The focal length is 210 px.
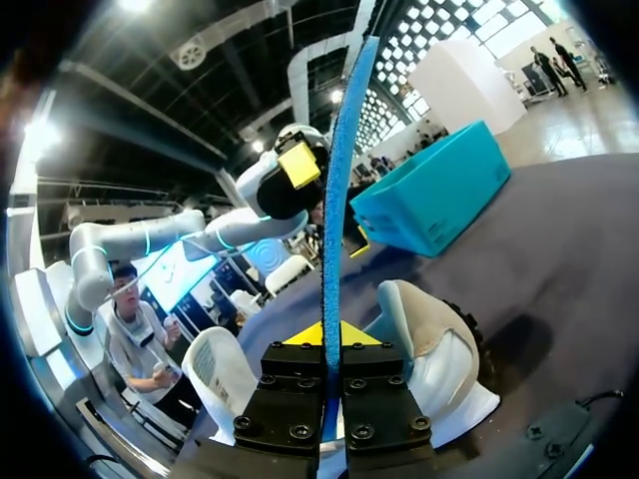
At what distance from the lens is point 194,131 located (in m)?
4.025

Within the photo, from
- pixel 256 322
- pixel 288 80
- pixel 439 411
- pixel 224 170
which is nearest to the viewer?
pixel 439 411

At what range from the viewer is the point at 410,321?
0.320ft

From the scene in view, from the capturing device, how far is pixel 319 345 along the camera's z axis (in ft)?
0.282

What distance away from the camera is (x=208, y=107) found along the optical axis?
3.674 metres

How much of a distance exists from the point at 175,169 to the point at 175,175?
0.302 meters

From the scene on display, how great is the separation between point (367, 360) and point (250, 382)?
0.335ft

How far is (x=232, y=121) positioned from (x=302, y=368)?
21.584 feet

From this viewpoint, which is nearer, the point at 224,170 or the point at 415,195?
the point at 415,195

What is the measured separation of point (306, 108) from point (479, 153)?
7325mm

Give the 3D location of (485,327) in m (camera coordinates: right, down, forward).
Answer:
(0.142, 0.077, 0.148)

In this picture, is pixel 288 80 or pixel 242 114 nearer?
pixel 288 80

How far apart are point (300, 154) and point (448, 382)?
18.1cm

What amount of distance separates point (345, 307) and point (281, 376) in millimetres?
331

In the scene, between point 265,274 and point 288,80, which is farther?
point 288,80

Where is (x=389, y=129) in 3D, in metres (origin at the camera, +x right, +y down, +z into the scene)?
(2.076, -4.298, 6.731)

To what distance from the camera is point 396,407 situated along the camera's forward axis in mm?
52

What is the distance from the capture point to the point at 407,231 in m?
0.352

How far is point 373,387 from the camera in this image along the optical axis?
0.064 meters

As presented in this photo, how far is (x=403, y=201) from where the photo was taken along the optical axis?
0.300m

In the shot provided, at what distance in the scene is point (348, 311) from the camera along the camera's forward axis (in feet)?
1.217

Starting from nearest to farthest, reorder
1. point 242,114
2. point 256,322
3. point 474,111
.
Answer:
point 256,322, point 474,111, point 242,114

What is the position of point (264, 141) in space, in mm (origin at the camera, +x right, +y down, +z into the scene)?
(-2377, -3564, 6280)
